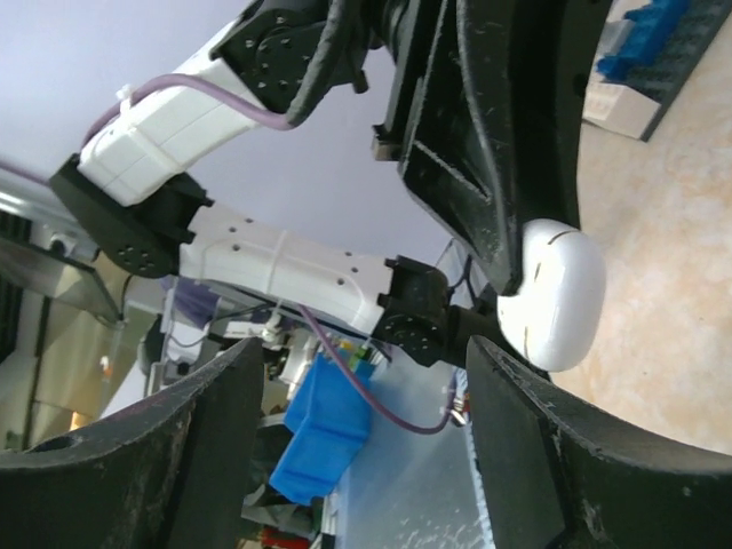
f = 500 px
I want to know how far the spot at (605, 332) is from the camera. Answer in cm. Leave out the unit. 39.5
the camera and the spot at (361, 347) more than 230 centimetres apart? No
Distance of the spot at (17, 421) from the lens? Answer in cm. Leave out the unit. 417.7
